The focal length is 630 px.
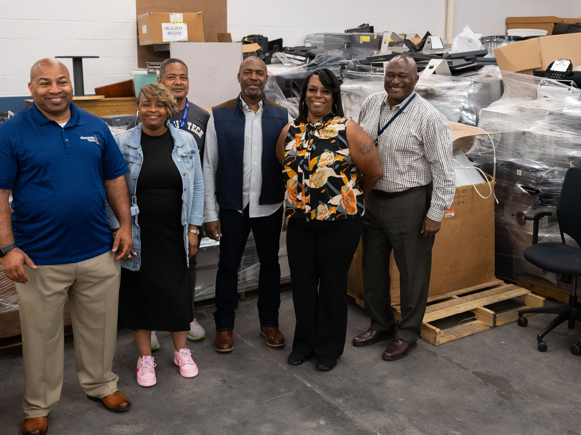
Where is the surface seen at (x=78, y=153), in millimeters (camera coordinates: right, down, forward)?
(-734, -227, 2250)

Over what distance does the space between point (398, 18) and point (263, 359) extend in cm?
522

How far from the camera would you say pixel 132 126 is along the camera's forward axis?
2.96 meters

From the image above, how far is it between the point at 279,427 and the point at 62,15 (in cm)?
415

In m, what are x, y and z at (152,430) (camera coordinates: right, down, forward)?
(-0.52, 0.81, 2.51)

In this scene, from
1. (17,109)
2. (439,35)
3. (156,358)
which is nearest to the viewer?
(156,358)

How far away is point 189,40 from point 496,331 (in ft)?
10.9

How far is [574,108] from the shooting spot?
358 centimetres

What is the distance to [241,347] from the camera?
3188 mm

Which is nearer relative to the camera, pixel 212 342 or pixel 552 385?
pixel 552 385

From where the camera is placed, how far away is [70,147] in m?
2.23

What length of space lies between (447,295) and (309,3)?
402 cm

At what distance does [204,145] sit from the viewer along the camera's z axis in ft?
9.52

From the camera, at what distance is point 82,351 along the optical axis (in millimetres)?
2586

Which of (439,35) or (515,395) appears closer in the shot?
(515,395)

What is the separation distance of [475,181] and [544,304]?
0.79 m

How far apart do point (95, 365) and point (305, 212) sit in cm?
103

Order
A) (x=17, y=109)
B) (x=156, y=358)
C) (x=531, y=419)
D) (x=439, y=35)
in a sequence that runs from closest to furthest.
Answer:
(x=531, y=419) < (x=156, y=358) < (x=17, y=109) < (x=439, y=35)

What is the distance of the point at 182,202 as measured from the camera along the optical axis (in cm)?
265

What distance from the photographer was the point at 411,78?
2772mm

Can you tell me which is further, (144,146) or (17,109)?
(17,109)

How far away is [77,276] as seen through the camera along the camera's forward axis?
239cm

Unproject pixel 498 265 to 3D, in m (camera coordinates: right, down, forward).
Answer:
(1.32, 0.30, 3.93)
